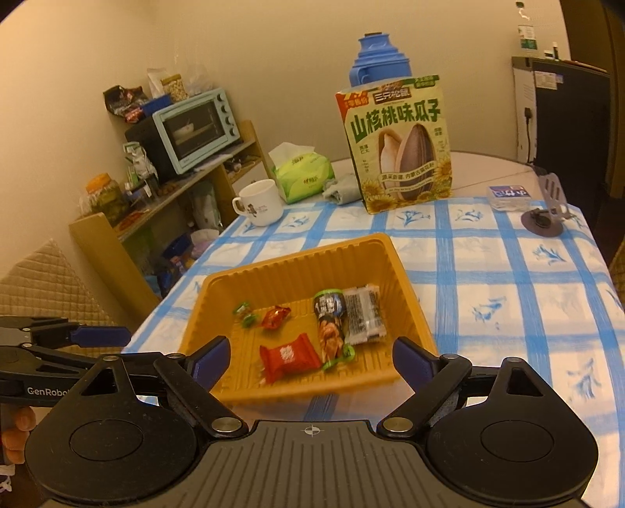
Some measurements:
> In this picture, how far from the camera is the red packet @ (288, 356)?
0.317 meters
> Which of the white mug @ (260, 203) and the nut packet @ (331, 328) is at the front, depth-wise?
the nut packet
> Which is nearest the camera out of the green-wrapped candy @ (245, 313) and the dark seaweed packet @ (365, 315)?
the dark seaweed packet
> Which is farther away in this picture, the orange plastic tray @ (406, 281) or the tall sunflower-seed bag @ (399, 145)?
the tall sunflower-seed bag
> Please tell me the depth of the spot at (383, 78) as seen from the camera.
0.478 meters
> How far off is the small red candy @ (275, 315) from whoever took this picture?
0.387 meters
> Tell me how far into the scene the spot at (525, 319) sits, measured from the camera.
0.285 meters
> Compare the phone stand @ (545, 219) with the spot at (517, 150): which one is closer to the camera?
the phone stand @ (545, 219)
